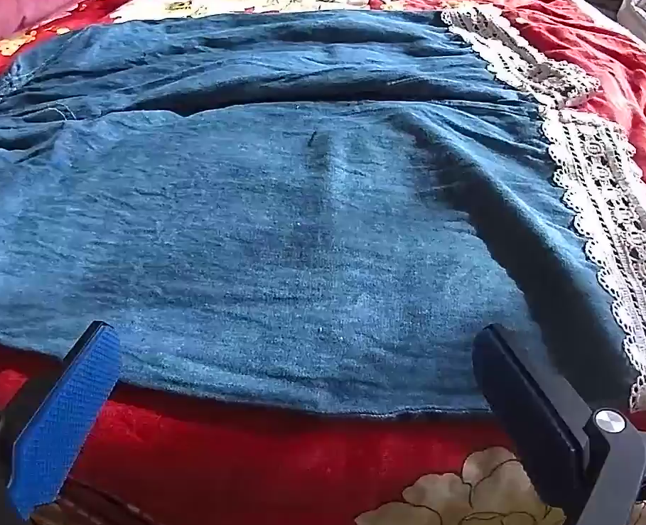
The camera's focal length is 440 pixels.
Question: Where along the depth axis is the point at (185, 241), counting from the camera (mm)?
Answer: 197 millimeters

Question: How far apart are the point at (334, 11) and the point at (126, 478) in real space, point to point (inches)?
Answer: 15.8 inches

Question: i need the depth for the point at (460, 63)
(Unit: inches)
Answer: 12.6 inches

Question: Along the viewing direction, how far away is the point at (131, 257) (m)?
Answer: 0.193 meters

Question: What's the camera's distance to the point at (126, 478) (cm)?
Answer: 16.0 centimeters

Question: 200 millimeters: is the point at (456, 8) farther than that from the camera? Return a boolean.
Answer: true

